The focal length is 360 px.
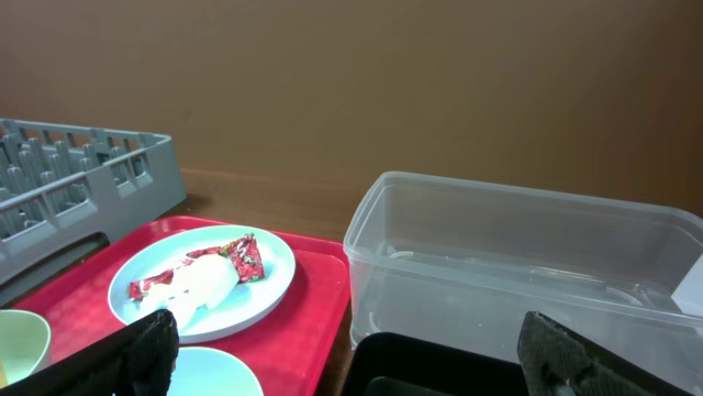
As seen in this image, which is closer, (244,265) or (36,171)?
(244,265)

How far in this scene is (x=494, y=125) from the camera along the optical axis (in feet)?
1.778

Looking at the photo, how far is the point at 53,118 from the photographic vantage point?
29.20 inches

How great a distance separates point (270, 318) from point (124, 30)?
0.585 m

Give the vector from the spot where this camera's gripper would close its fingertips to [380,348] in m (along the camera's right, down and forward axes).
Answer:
(0.026, 0.085, 0.187)

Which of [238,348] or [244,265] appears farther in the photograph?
[244,265]

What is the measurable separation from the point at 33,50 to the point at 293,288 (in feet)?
2.389

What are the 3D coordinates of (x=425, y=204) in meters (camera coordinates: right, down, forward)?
(0.090, 0.008, 0.417)

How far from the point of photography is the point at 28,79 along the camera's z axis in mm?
715

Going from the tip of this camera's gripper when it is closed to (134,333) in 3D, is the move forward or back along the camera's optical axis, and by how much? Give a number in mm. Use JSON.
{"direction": "back", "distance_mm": 18}

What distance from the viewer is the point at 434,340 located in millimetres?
296

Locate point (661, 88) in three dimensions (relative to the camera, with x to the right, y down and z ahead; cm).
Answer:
(41.6, -14.4, 46.8)

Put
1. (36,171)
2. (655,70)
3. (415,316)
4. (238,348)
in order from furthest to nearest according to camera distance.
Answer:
(36,171) > (655,70) > (238,348) > (415,316)

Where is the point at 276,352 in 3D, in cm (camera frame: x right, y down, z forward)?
(-6.3, 13.5, 30.9)

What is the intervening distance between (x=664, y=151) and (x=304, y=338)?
1.806ft

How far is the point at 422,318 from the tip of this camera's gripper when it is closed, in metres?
0.208

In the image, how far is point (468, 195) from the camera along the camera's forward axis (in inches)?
15.66

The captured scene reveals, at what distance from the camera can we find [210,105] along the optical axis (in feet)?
2.101

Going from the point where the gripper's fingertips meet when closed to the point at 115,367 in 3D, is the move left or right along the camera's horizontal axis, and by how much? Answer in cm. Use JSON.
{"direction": "left", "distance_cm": 4.6}

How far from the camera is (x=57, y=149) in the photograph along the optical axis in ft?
1.941

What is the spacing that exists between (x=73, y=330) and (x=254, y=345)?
0.171 m

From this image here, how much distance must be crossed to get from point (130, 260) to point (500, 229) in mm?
414

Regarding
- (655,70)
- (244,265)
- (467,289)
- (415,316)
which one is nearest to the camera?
(467,289)

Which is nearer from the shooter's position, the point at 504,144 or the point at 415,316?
the point at 415,316

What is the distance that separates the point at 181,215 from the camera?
52.7 centimetres

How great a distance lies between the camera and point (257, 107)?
0.621 m

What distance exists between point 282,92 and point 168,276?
1.170 ft
